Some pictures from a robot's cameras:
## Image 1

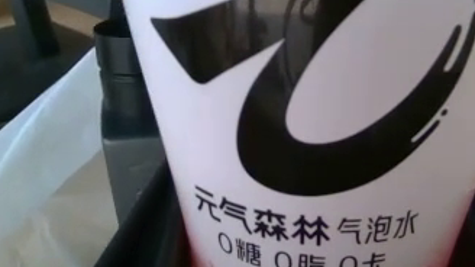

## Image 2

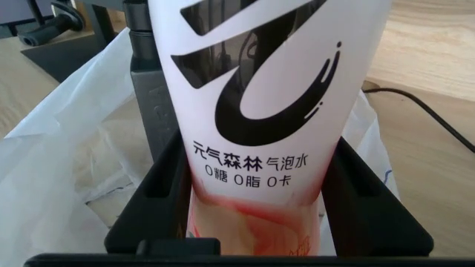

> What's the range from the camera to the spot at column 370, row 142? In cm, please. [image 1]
6.2
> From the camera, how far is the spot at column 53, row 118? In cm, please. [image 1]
23.4
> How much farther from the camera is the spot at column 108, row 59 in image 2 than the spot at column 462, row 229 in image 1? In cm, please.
9.7
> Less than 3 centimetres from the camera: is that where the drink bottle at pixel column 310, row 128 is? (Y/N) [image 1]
N
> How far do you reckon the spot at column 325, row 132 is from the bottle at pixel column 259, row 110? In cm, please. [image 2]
2.3
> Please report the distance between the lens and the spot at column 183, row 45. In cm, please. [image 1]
6.2
